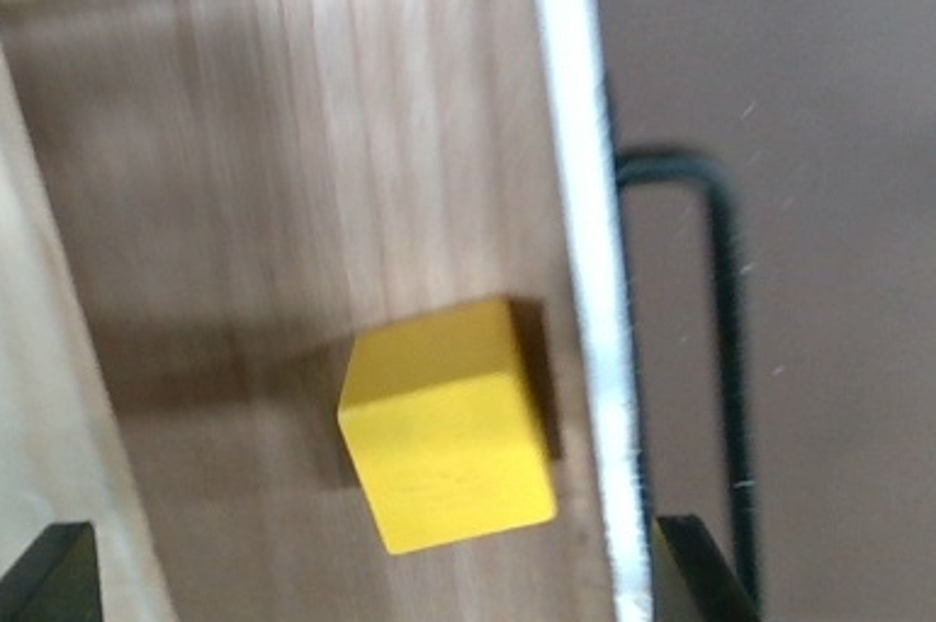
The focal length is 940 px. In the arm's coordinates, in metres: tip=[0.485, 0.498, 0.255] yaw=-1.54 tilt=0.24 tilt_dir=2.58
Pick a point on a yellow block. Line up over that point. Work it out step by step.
Yellow block: pixel (448, 426)
Going straight down, the gripper lands at: (456, 253)
Error right in the picture ~ 0.003 m
Error up in the picture ~ -0.029 m
Picture right, in the arm's axes = (cos(yaw), sin(yaw)) = (cos(-1.54), sin(-1.54)) = (0.031, -1.000)
Picture up, in the arm's axes = (-sin(yaw), cos(yaw)) = (1.000, 0.031)
Move = error right * picture right + error up * picture up = 0.003 * (0.031, -1.000) + (-0.029) * (1.000, 0.031) = (-0.029, -0.004) m
Goal = tip + move = (0.485, 0.498) + (-0.029, -0.004) = (0.456, 0.494) m
Length of the move = sqrt((-0.029)**2 + (-0.004)**2) = 0.029 m
Lined up already (within 0.02 m)? 0.029 >= 0.02, so no
